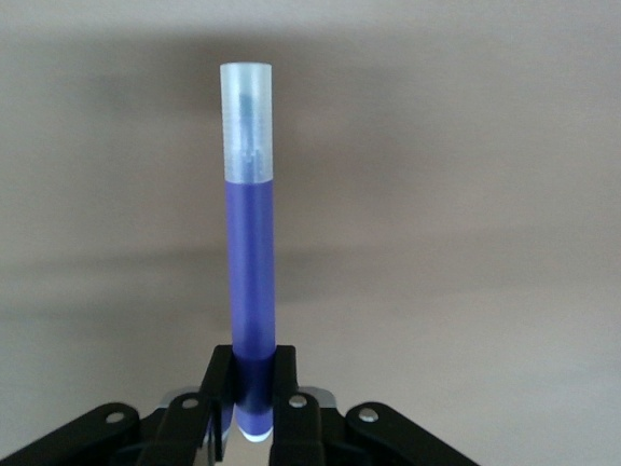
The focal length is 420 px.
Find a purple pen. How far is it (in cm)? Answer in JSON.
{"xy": [246, 82], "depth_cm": 12.1}
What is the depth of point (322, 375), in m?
0.251
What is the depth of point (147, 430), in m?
0.112
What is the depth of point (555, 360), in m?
0.261
